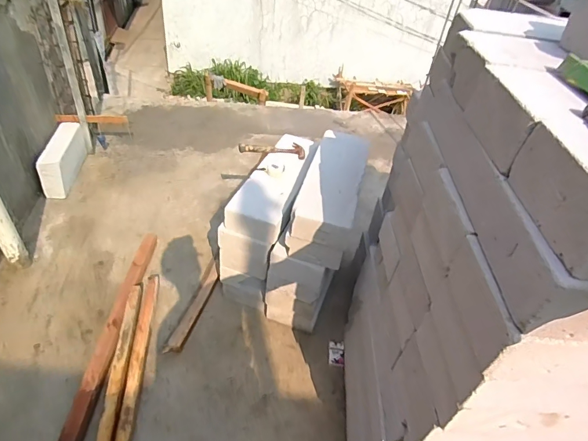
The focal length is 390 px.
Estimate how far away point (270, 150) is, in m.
1.681
